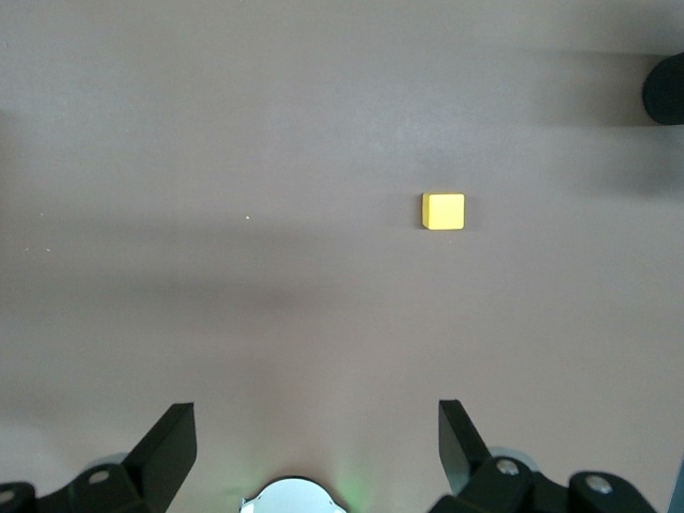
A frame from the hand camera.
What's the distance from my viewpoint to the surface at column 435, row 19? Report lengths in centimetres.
about 57.8 centimetres
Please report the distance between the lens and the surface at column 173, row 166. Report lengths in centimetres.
about 61.5 centimetres
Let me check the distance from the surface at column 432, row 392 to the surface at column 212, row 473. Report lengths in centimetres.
about 41.4 centimetres
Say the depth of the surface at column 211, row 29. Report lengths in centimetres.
about 57.6 centimetres
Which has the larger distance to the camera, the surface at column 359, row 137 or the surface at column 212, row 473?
the surface at column 212, row 473
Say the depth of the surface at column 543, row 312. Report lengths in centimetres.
about 66.8 centimetres
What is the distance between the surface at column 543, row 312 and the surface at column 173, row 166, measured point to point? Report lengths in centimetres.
about 62.3 centimetres
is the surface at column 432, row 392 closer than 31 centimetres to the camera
no
